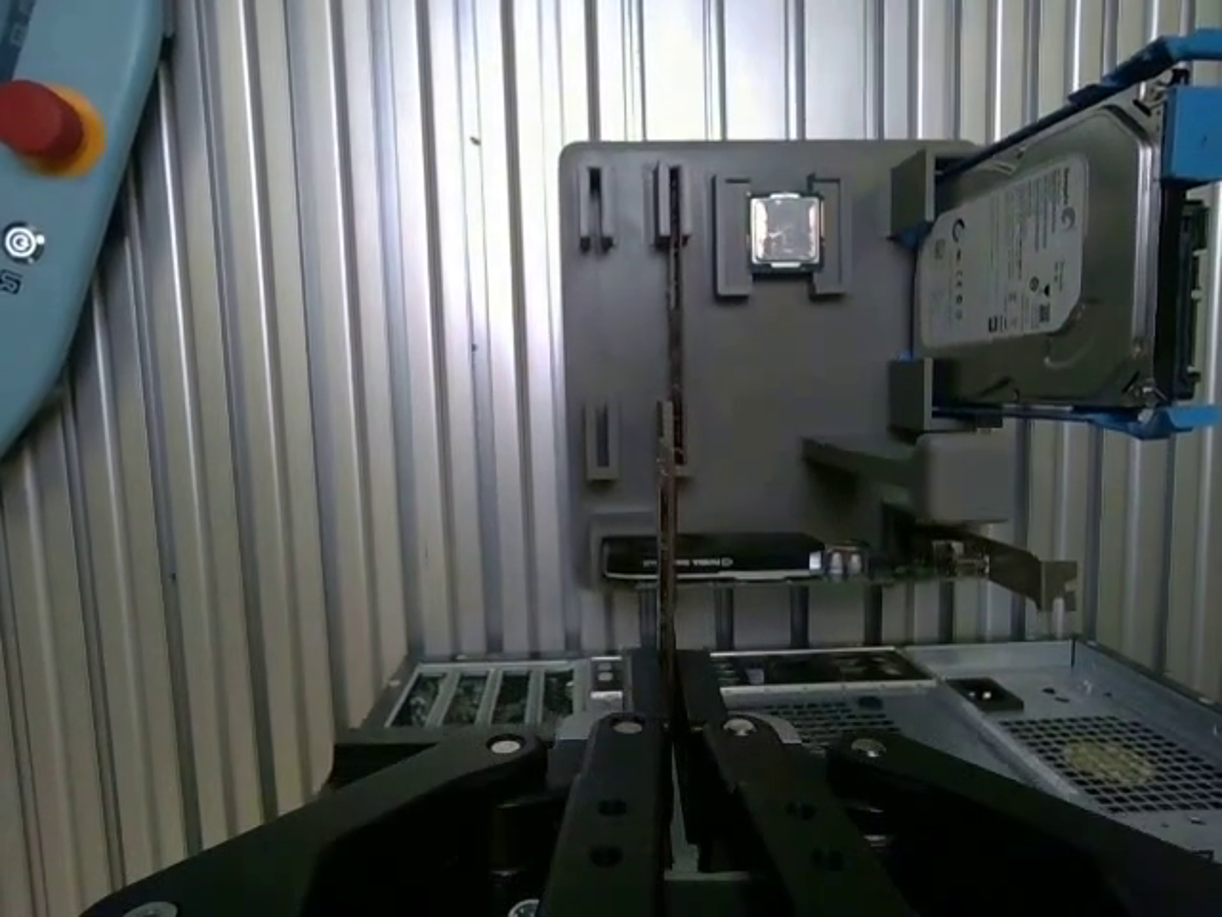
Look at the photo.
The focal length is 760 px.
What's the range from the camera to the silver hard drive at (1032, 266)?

approx. 10.9 in

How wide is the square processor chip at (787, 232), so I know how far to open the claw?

approx. 1.3 in

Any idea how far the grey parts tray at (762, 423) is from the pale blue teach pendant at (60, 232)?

approx. 12.8 in

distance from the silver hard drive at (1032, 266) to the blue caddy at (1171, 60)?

approx. 2.9 in

